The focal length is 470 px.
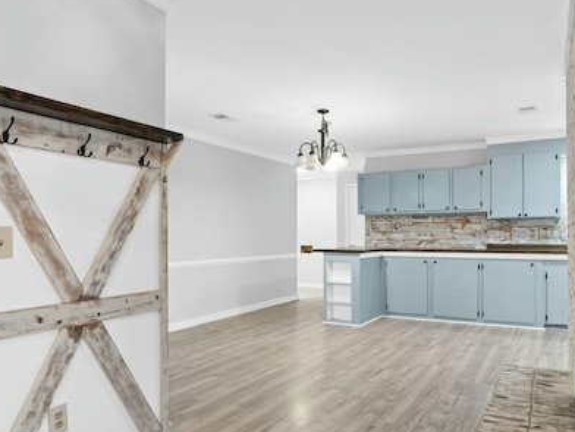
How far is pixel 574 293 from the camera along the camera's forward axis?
2.73m

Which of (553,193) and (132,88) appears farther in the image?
(553,193)

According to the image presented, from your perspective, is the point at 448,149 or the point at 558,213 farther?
the point at 448,149

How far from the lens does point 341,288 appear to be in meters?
6.21

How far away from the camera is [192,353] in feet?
15.7

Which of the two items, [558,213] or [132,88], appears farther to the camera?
[558,213]

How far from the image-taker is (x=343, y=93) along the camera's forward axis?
462 cm

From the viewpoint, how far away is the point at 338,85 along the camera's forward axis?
14.5ft

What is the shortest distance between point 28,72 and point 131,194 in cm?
71

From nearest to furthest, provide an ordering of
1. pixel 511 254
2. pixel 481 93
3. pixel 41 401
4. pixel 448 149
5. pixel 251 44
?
pixel 41 401
pixel 251 44
pixel 481 93
pixel 511 254
pixel 448 149

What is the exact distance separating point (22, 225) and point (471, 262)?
529 centimetres

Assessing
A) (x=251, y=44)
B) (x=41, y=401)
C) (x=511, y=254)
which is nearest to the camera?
(x=41, y=401)

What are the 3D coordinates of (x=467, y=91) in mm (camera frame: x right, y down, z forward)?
(1768, -1213, 4504)

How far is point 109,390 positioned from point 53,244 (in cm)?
79

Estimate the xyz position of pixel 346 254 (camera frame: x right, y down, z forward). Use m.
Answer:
(0.79, 0.51, 6.07)

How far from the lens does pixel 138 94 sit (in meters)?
2.71

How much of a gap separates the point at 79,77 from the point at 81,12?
0.32m

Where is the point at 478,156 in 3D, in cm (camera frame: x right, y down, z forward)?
(290, -90, 688)

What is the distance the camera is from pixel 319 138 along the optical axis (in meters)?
6.90

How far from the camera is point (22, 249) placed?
214 cm

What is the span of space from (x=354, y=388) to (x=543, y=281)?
133 inches

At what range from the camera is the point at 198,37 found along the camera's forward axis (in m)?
3.46

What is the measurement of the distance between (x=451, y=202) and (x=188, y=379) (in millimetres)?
4565
